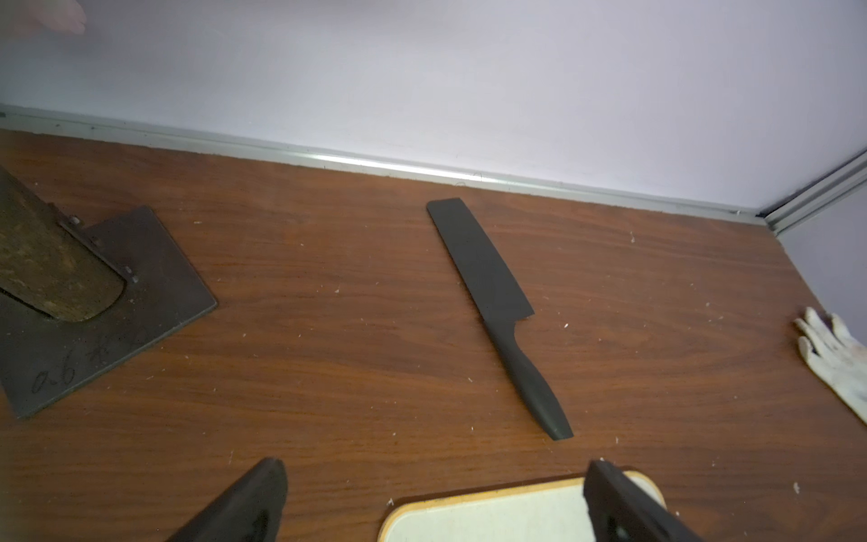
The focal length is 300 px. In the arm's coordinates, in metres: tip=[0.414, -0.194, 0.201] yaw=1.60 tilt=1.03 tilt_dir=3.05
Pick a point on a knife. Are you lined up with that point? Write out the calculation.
Knife: pixel (504, 306)
Spot straight below the gripper: (390, 474)
Error right in the image ≈ 0.113 m
Error up in the image ≈ 0.151 m
Image right, in the arm's axes = (cos(yaw), sin(yaw)) = (cos(1.60), sin(1.60)) = (-0.029, 1.000)
Image up, in the arm's axes = (-sin(yaw), cos(yaw)) = (-1.000, -0.029)
Move = error right × image right + error up × image up = 0.113 × (-0.029, 1.000) + 0.151 × (-1.000, -0.029) = (-0.154, 0.109) m
Target = tip + move = (0.414, -0.194) + (-0.154, 0.109) = (0.260, -0.085) m
Length of the move = √((-0.154)² + 0.109²) = 0.189 m
Lined up (within 0.02 m)? 0.189 ≥ 0.02, so no
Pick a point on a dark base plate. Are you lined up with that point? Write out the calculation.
Dark base plate: pixel (82, 345)
Spot straight below the gripper: (390, 474)
Error right in the image ≈ -0.254 m
Error up in the image ≈ 0.084 m
Image right, in the arm's axes = (cos(yaw), sin(yaw)) = (cos(1.60), sin(1.60)) = (-0.029, 1.000)
Image up, in the arm's axes = (-sin(yaw), cos(yaw)) = (-1.000, -0.029)
Move = error right × image right + error up × image up = -0.254 × (-0.029, 1.000) + 0.084 × (-1.000, -0.029) = (-0.077, -0.256) m
Target = tip + move = (0.414, -0.194) + (-0.077, -0.256) = (0.337, -0.450) m
Length of the move = √((-0.077)² + (-0.256)²) = 0.267 m
Lined up (within 0.02 m)? 0.267 ≥ 0.02, so no
